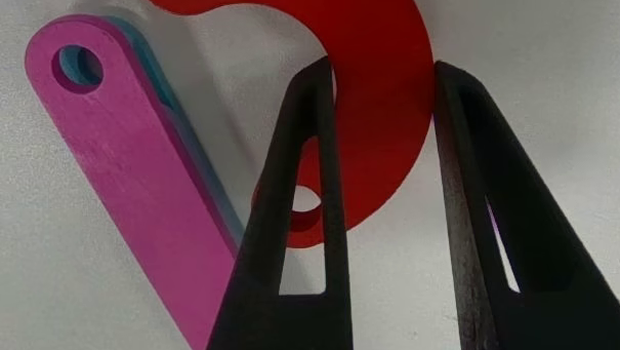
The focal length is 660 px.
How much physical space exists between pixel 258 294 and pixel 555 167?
0.084m

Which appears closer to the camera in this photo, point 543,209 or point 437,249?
point 543,209

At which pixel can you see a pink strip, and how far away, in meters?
(139, 149), 0.129 meters

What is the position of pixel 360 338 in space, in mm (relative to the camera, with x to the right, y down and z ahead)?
(13, 40, 167)

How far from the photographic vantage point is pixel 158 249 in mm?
141

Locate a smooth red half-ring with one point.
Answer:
[314, 16]

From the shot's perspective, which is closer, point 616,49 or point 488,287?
point 488,287

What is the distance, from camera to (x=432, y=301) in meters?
0.159

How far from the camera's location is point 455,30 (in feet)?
0.412

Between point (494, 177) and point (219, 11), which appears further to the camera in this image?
point (219, 11)

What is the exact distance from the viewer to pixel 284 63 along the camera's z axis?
13.1 cm

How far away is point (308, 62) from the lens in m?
0.130

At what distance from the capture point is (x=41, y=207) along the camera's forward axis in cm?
15.2

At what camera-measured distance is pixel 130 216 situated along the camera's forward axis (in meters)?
0.137

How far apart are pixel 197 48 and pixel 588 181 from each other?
0.087 meters

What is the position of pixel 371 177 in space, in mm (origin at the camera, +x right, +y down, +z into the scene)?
(12, 0, 125)

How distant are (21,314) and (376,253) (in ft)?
0.291

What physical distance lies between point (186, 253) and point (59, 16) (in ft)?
0.176

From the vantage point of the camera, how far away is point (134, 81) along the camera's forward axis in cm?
12.1
